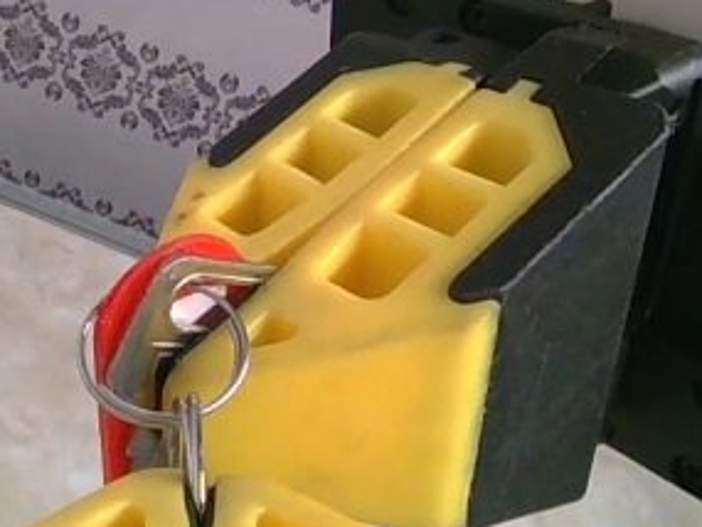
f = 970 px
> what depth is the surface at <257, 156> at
136 mm
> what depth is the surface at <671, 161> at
146 mm
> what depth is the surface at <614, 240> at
126 mm
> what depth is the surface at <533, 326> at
119 mm
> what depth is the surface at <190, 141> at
686 mm
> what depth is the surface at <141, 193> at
713 mm
